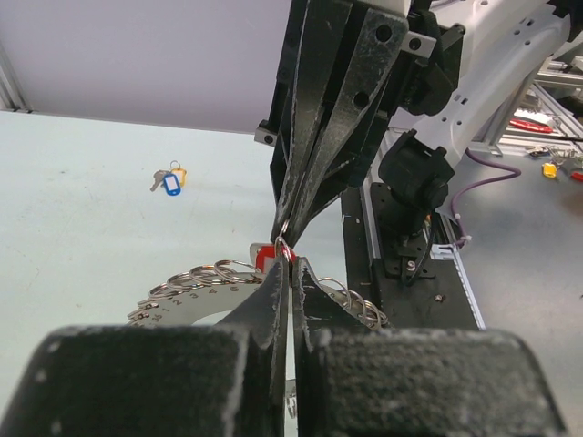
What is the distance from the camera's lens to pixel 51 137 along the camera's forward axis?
0.645 m

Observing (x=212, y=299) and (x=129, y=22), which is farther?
(x=129, y=22)

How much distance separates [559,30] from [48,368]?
1.710ft

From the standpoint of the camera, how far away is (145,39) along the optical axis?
669 millimetres

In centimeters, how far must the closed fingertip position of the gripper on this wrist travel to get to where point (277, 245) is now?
2.3

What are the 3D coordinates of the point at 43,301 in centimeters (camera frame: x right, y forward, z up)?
(-29.4, 41.2, -9.4)

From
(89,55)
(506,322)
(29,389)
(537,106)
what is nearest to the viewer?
(29,389)

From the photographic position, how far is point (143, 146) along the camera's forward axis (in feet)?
2.145

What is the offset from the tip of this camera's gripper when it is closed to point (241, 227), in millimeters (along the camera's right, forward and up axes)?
(-77, 380, 9)

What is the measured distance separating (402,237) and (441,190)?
10.0cm

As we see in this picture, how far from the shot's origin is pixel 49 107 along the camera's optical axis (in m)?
0.768

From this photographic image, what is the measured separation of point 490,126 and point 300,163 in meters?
0.722

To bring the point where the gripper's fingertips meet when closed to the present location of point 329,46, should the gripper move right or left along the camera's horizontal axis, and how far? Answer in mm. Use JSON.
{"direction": "right", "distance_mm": 19}

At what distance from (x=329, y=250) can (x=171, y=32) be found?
505mm

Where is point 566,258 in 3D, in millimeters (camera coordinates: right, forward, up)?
(418, 542, -57)

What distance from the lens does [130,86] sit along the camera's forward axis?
2.404 feet

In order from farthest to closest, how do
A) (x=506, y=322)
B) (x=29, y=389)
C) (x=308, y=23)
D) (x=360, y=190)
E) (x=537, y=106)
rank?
(x=537, y=106) → (x=360, y=190) → (x=506, y=322) → (x=308, y=23) → (x=29, y=389)

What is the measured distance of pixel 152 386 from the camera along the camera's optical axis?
3.1 cm

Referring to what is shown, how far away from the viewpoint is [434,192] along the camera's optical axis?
44.2cm

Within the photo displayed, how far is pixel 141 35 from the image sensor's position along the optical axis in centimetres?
66.4

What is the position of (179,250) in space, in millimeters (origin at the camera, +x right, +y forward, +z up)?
(-157, 487, -40)

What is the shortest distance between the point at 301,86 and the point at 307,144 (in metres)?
0.030

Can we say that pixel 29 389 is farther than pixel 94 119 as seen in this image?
No

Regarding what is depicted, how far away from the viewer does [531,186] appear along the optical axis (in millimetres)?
672

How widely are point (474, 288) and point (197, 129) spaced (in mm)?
567

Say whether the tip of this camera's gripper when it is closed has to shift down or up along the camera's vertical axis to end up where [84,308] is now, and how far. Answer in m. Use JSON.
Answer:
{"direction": "down", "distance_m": 0.084}

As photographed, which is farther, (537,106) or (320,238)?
(537,106)
